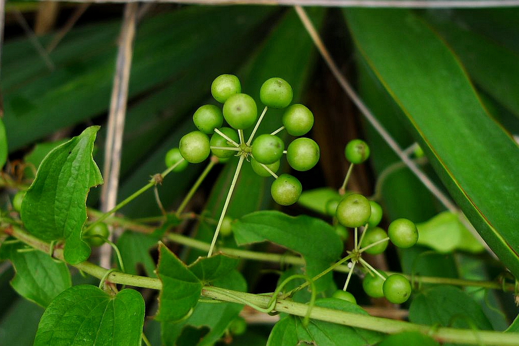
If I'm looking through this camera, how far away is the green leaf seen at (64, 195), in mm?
163 millimetres, roughly.

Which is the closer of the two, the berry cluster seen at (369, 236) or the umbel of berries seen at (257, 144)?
The nearer one is the umbel of berries.

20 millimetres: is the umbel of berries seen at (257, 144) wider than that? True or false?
True

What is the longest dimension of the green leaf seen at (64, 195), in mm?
Approximately 33 millimetres.

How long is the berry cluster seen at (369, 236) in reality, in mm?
It comes to about 41 millimetres.

